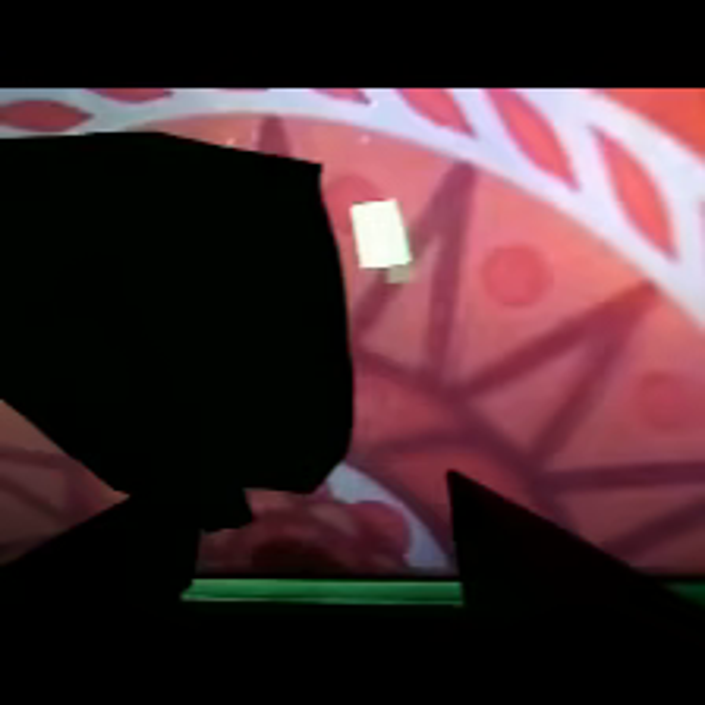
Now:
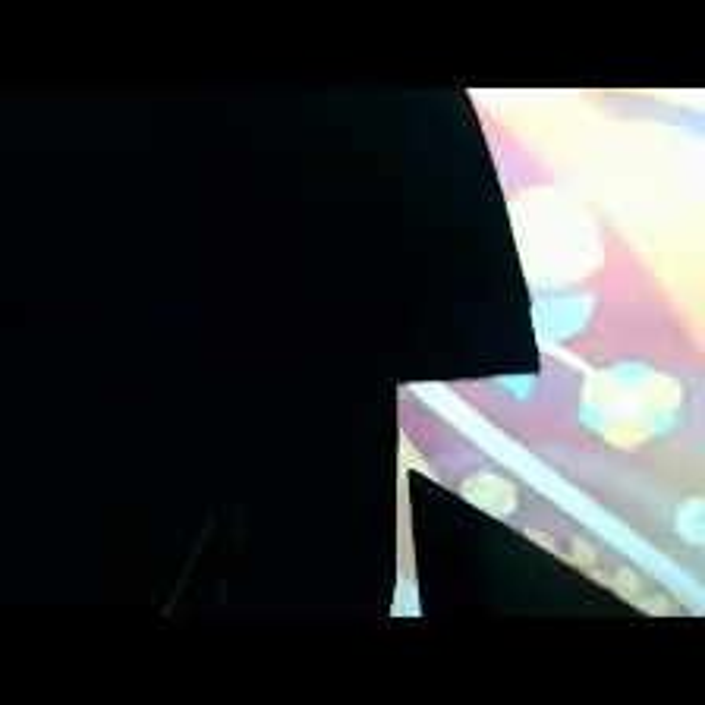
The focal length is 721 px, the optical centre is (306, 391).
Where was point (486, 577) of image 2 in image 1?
on the gripper
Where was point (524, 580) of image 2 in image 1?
on the gripper
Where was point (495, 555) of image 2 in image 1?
on the gripper
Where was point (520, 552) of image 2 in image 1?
on the gripper
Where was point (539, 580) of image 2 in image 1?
on the gripper
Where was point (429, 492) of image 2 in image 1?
on the gripper
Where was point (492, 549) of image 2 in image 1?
on the gripper
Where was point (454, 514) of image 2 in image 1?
on the gripper
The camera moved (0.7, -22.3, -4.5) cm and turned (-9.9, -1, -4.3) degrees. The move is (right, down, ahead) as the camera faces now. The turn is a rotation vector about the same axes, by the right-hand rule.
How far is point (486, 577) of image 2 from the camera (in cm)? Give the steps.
Match in image 1: it moves with the camera, so can't triangulate
Depth: about 11.4 cm
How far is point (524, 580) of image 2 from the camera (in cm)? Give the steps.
Match in image 1: it moves with the camera, so can't triangulate
Depth: about 11.0 cm
